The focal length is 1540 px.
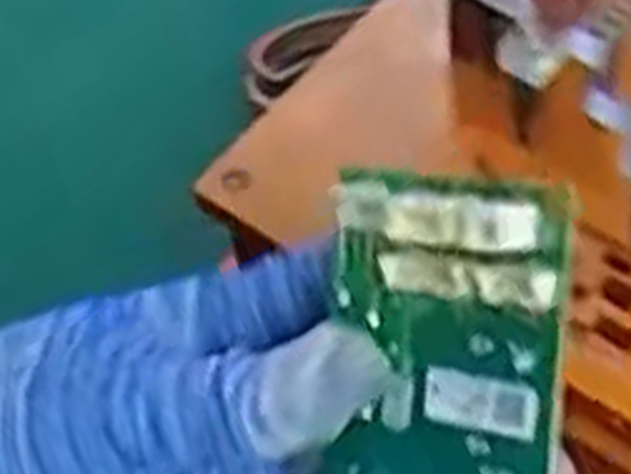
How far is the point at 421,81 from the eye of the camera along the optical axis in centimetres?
50.6

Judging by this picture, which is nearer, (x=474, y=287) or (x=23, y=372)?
(x=474, y=287)

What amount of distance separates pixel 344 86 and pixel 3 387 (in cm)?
19.8

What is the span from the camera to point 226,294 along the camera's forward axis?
0.354m

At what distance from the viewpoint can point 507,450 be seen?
30.7 centimetres

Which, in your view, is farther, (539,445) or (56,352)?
(56,352)

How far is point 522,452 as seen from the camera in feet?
1.002

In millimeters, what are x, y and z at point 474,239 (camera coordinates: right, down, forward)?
(30, 0, 292)

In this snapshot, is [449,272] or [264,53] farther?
[264,53]

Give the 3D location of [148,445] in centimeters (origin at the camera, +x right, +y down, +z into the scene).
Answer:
(-3.5, 4.4, 32.7)

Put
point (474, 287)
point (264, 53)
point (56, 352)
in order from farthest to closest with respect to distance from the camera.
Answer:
point (264, 53)
point (56, 352)
point (474, 287)

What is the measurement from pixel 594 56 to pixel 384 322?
0.086m

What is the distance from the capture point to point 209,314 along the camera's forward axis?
35.0cm

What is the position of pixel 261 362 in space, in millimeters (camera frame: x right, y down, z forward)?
(-11, 27, 328)

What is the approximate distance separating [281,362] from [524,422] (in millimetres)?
54

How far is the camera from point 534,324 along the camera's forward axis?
30.0cm

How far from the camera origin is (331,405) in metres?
0.319

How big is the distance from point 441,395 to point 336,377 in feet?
0.073

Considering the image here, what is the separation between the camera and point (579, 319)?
1.349 feet

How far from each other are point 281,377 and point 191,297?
0.040 m

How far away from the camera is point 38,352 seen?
33.5cm

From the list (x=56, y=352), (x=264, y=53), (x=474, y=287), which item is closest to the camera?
(x=474, y=287)
